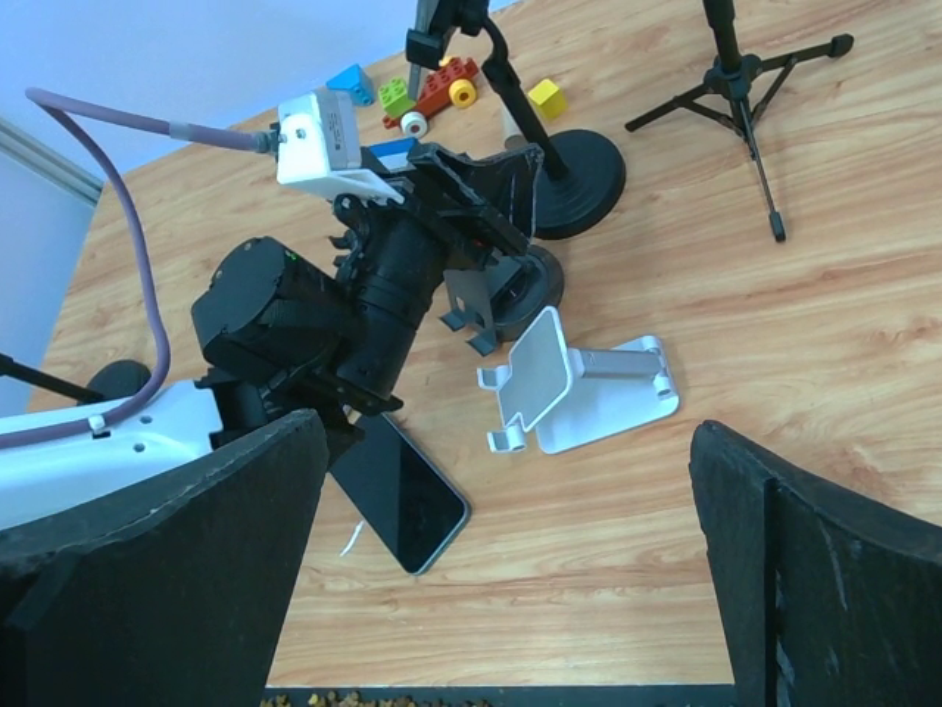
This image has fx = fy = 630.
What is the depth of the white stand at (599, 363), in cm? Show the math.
True span ≈ 12.4 cm
Edges: (498, 397), (660, 343)
Span in the image = sqrt((660 - 498)^2 + (397 - 343)^2) = 171 px
Depth = focal length * true span / span in the image = 630 * 12.4 / 171 = 45.7 cm
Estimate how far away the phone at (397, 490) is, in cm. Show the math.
True span ≈ 7.2 cm
Edges: (366, 520), (429, 460)
Span in the image = sqrt((429 - 366)^2 + (520 - 460)^2) = 87 px
Depth = focal length * true span / span in the image = 630 * 7.2 / 87 = 52.1 cm
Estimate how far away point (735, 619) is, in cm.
11.4
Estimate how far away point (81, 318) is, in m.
0.85
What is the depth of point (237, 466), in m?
0.11
